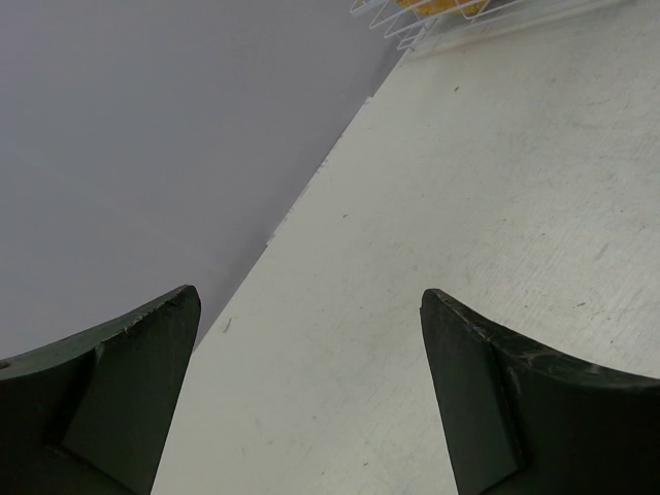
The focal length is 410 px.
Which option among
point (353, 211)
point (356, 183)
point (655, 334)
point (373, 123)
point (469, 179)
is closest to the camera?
point (655, 334)

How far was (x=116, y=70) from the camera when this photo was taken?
0.567m

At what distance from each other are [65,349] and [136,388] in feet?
0.073

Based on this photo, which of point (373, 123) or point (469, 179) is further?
point (373, 123)

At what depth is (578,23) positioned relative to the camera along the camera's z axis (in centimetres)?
38.5

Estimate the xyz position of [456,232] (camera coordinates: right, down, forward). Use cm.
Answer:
(12.0, -1.7, 36.1)

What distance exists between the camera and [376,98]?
0.671m

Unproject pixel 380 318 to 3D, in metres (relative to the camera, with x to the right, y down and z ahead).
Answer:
(0.054, 0.062, 0.379)

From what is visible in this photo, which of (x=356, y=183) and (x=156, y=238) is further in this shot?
(x=156, y=238)

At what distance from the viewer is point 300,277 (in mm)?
541

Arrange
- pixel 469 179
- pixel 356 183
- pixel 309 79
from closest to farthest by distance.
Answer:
pixel 469 179
pixel 356 183
pixel 309 79

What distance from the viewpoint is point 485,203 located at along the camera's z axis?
0.353 meters

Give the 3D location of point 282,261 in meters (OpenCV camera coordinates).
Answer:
(-0.061, 0.015, 0.612)

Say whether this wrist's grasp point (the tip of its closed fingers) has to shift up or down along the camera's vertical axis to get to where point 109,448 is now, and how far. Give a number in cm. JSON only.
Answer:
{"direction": "down", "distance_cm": 2.7}

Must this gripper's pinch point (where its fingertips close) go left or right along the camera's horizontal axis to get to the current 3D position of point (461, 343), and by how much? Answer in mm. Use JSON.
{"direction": "right", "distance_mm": 42}

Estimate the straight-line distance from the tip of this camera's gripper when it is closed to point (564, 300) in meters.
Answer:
0.192

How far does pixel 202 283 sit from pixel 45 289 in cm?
23.1

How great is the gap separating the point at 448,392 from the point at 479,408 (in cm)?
2.4

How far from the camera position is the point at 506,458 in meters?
0.079

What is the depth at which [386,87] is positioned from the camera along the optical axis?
0.667 meters

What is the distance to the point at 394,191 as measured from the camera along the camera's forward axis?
477mm

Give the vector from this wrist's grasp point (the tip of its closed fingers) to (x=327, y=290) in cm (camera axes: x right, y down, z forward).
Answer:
(1.1, 2.9, 32.5)

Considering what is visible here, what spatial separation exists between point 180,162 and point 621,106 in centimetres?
56.1

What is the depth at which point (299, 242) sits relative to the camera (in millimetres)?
600

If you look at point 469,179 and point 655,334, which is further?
point 469,179

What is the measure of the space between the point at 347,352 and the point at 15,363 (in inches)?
13.04

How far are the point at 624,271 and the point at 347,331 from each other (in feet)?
0.783
